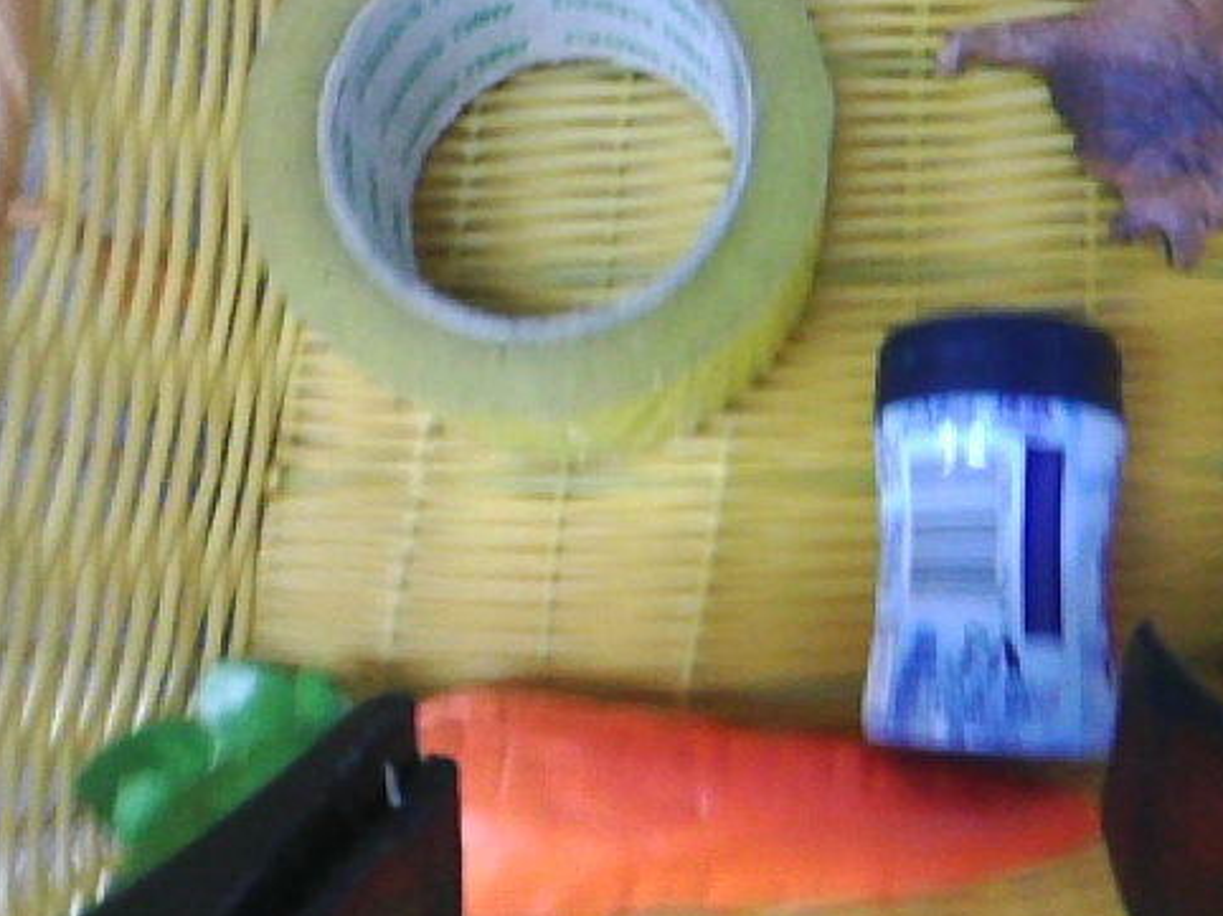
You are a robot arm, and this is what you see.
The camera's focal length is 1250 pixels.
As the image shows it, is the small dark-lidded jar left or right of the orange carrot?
right
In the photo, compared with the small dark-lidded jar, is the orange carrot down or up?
down
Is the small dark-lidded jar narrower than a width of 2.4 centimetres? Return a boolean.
false
